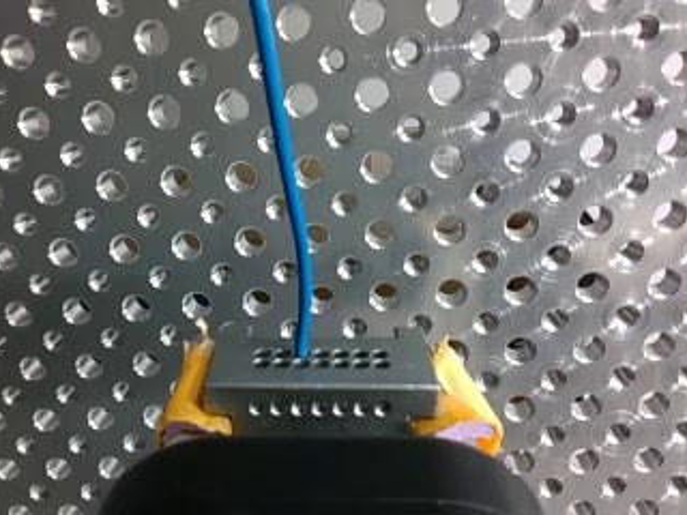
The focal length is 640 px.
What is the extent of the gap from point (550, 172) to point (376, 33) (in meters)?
0.06

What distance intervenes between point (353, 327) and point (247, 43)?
9.0cm

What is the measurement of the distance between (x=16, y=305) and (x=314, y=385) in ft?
0.47

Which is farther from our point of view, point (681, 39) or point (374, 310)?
point (374, 310)

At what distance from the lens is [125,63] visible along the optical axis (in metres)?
0.18

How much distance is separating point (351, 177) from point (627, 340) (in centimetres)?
9.7

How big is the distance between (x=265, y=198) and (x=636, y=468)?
147mm

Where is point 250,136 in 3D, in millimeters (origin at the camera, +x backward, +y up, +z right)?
(-187, 35, -27)

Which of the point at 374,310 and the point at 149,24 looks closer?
the point at 149,24

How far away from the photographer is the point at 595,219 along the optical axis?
0.627ft

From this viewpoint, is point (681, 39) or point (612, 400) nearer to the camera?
point (681, 39)

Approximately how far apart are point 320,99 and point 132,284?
0.274ft

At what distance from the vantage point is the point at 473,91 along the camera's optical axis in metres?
0.18

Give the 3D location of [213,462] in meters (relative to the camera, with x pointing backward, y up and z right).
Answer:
(-0.079, -0.025, -0.016)

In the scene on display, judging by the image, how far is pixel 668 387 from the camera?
0.667ft

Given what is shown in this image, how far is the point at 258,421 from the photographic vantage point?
11.5 centimetres

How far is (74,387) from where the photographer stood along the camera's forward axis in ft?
0.71

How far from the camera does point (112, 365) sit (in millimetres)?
213

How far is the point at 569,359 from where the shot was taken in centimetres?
20.2

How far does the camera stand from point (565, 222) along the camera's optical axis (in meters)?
0.19

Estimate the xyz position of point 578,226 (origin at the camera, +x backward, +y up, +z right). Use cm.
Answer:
(-19.0, 0.9, 6.7)
